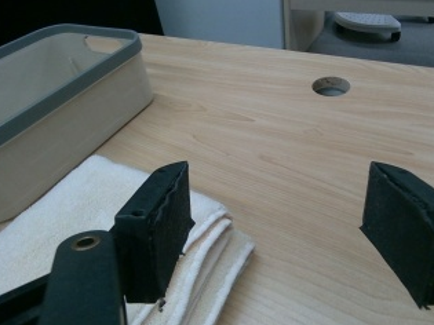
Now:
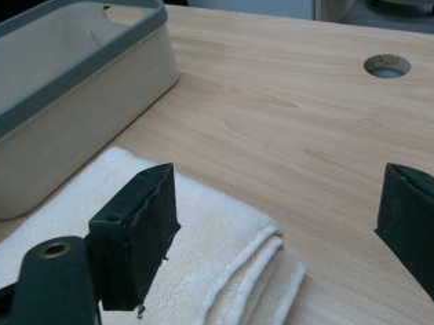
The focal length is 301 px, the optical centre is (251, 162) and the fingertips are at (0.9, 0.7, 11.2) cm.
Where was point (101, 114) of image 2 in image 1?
[83, 130]
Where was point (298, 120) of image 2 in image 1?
[254, 132]
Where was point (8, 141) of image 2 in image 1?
[1, 151]
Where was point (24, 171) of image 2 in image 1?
[12, 179]
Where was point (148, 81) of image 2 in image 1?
[124, 102]
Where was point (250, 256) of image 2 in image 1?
[204, 232]
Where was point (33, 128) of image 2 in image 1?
[23, 141]
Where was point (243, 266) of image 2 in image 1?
[198, 239]
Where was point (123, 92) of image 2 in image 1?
[102, 111]
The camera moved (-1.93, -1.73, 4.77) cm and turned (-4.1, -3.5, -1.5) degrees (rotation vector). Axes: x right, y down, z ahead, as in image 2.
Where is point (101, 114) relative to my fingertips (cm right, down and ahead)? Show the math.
Match in image 1: (83, 130)
Lens distortion: small
With the camera's turn undone = (83, 130) rotated by (4.1, 3.5, 1.5) degrees = (106, 105)
Disparity in y = 105 - 114 = -9 px, too small to triangulate
Depth ≈ 28.9 cm
Right of the camera ≈ -14.6 cm
Down from the camera ≈ -4.6 cm
Offset = (right, down, depth) - fingertips = (-14.6, -4.6, 28.9) - (0.9, 0.7, 11.2) = (-15.5, -5.3, 17.7) cm
If I closed now, would that point be between the fingertips? no
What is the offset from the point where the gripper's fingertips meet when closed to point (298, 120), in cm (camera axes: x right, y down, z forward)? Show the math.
Match in image 1: (254, 132)
Lens distortion: small
With the camera's turn undone = (254, 132) rotated by (4.1, 3.5, 1.5) degrees = (274, 110)
Disparity in x = 274 - 298 = -24 px
Pixels from centre = 274 - 251 = 23 px
Depth = (focal length · move right - pixels from centre · move ahead) / disparity = (301 · (-1.93) - 23 · 4.77) / (-24) = (-580.93 - 109.71) / (-24) = -690.64 / (-24) = 28.8 cm
Right of the camera = (x - centre x) · depth / focal length = (298 - 251) · 28.8 / 301 = 4.5 cm
Down from the camera = (y - centre y) · depth / focal length = (120 - 162) · 28.8 / 301 = -4.0 cm
Offset = (right, down, depth) - fingertips = (4.5, -4.0, 28.8) - (0.9, 0.7, 11.2) = (3.6, -4.7, 17.6) cm
If I closed now, would that point be between the fingertips? no
